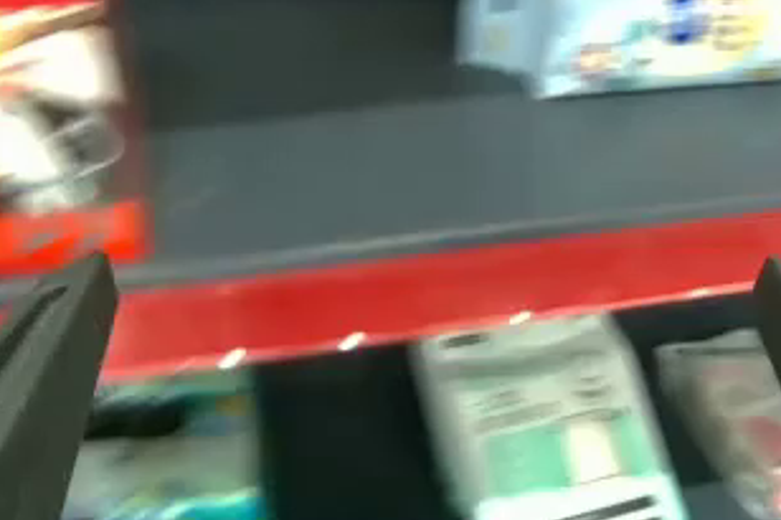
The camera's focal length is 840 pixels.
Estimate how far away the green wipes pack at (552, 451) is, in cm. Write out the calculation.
True span ≈ 19.0 cm
Opposite edges: (449, 482), (653, 421)
Span in pixels = √((653 − 449)² + (482 − 421)²) = 213 px
Depth = focal length × true span / span in pixels = 840 × 19.0 / 213 = 74.9 cm
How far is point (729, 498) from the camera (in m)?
0.788
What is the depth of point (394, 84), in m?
0.523
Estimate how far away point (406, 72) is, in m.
0.534
